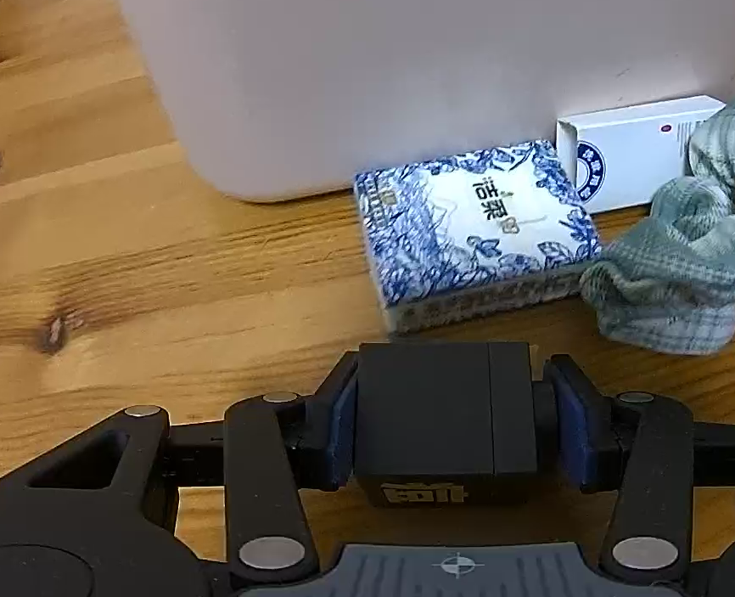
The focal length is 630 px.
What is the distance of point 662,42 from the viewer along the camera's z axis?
159 millimetres

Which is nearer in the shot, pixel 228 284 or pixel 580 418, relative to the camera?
pixel 580 418

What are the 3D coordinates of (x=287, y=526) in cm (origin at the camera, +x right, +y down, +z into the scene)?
(-1.0, 2.7, 7.2)

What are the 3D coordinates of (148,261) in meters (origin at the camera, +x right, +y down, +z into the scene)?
(-0.073, -0.011, 0.201)

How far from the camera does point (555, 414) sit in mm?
128

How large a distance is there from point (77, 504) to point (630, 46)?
0.560ft

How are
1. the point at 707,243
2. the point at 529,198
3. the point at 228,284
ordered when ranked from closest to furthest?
1. the point at 707,243
2. the point at 529,198
3. the point at 228,284

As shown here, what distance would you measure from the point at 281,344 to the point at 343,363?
0.048 meters

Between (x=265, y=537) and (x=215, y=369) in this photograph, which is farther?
(x=215, y=369)

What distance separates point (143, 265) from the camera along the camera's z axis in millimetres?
201

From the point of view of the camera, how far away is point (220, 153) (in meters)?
0.178

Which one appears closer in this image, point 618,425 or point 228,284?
point 618,425

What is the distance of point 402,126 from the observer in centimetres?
17.3

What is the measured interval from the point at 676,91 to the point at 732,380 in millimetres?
96

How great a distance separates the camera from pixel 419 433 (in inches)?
5.01

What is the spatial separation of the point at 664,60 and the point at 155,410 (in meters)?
0.167

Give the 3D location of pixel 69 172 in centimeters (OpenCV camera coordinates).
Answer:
(-11.9, -4.5, 22.7)

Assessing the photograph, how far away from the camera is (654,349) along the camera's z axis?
6.40 inches

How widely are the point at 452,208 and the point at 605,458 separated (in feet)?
0.303

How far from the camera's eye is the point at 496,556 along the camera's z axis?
2.52 inches

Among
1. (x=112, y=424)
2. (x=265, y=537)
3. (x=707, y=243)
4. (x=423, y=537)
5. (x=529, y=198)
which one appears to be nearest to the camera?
(x=265, y=537)

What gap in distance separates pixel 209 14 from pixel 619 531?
0.422 ft

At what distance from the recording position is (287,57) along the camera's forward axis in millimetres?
144
